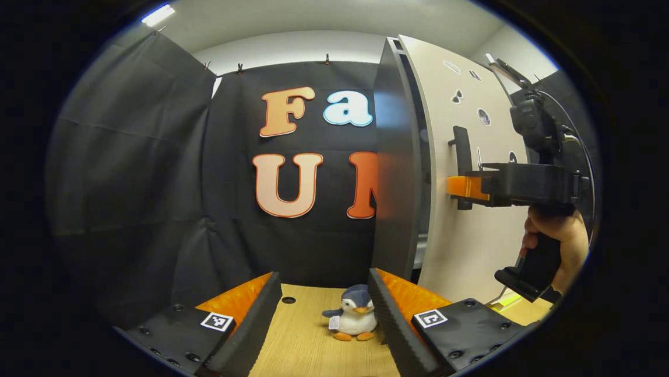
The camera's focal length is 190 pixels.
Checking: how far is the surface at (x=391, y=218) from my camera right now, in inches? Roughly is fine.
about 19 inches
Between the surface at (x=357, y=320) and the surface at (x=313, y=294), which is at greater depth?
the surface at (x=313, y=294)
At what distance from the camera does the surface at (x=215, y=277) appear, in inches? Roughly is fine.
about 28 inches
Depth to the surface at (x=304, y=216), please. Report lengths in inches. Roughly is fine.
about 30 inches
